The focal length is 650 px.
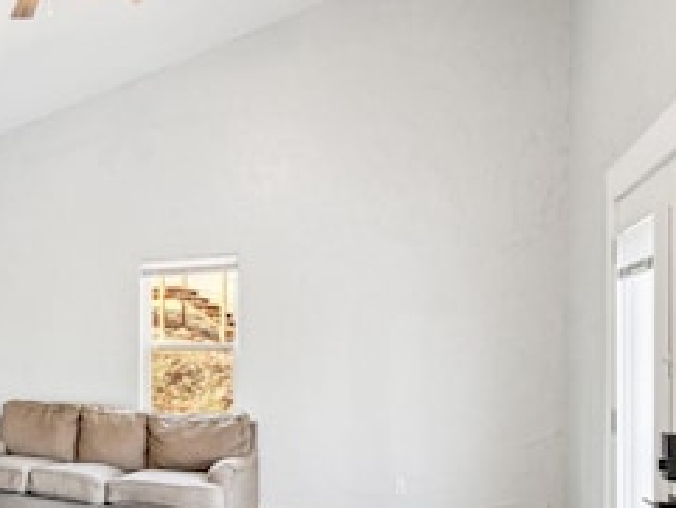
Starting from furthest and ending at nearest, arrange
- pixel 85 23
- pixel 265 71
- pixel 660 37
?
pixel 265 71
pixel 85 23
pixel 660 37

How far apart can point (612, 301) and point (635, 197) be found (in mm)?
553

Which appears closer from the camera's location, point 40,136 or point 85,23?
point 85,23

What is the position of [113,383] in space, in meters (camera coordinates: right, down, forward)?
(-1.89, 1.08, 5.11)

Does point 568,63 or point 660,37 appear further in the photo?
point 568,63

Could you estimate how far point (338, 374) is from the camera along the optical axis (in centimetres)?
488

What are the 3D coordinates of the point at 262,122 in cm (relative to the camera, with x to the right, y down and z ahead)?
(-66, -98, 522)

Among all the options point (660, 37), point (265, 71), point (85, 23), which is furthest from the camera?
point (265, 71)

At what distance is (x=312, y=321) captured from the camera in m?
4.96

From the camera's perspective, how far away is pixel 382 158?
16.5ft

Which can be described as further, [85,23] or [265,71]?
[265,71]

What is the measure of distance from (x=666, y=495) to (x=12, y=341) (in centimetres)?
483

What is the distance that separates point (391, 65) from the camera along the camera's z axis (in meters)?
5.11

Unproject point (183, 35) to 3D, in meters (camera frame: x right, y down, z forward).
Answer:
(-1.21, -1.61, 5.00)

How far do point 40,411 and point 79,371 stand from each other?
1.87 feet

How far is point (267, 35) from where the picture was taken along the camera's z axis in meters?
5.29

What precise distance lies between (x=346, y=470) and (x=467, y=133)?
7.97 feet

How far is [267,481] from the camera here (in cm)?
484

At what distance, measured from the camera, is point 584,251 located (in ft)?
13.7

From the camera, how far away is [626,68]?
3354mm

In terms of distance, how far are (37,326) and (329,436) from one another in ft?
8.92

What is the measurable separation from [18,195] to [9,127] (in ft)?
2.03

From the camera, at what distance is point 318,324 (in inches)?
195
